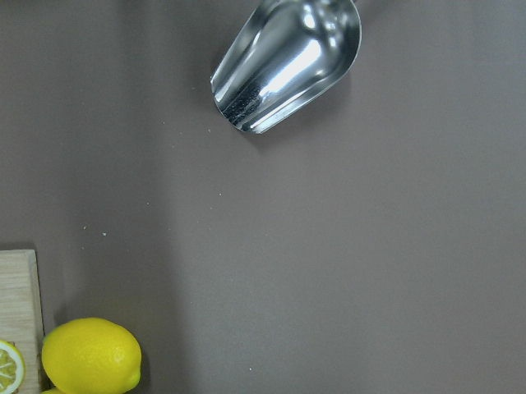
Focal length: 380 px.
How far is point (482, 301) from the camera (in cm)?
39.3
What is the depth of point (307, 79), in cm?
34.4
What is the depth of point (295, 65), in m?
0.344
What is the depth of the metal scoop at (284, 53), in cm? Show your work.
True span ≈ 9.4 cm
Edges: (249, 18), (324, 93)
Apparent span = sqrt((324 - 249)^2 + (93 - 18)^2) = 106 px
Depth = focal length * true span / apparent span = 380 * 9.4 / 106 = 33.7 cm
